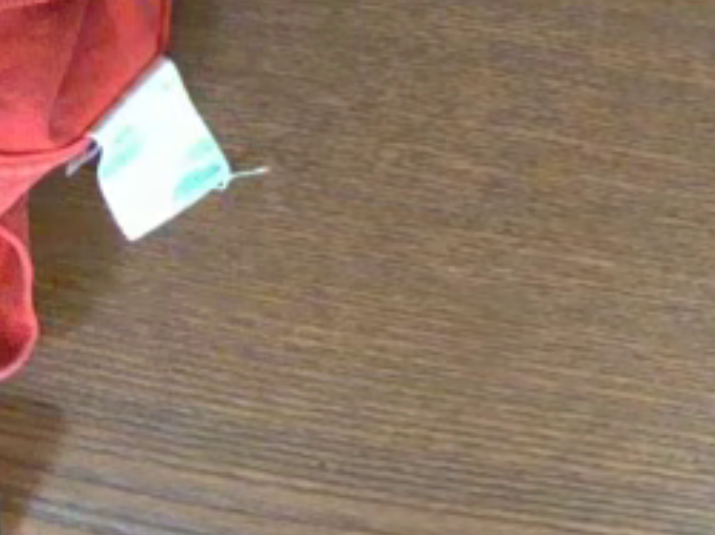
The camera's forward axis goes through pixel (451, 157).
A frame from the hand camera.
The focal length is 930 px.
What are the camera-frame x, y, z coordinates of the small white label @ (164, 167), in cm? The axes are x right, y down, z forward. [-7.4, 0.3, 24.3]
